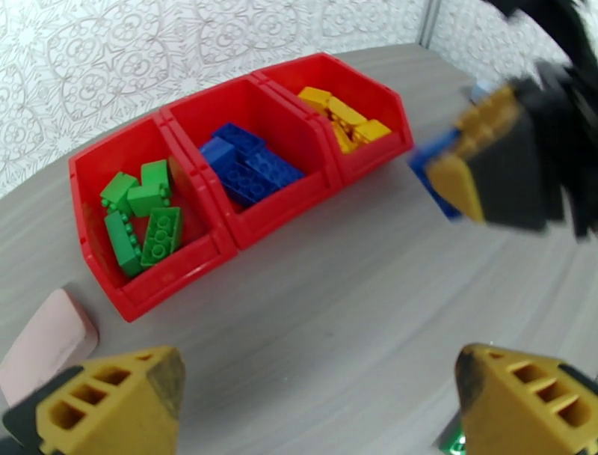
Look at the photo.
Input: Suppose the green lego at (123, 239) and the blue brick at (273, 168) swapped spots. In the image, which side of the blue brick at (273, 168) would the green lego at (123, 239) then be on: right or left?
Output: right
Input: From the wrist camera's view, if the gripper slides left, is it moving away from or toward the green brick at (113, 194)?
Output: toward
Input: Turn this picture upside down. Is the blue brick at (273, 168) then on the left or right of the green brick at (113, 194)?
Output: left
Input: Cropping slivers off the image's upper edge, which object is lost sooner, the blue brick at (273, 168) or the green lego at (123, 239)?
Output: the blue brick
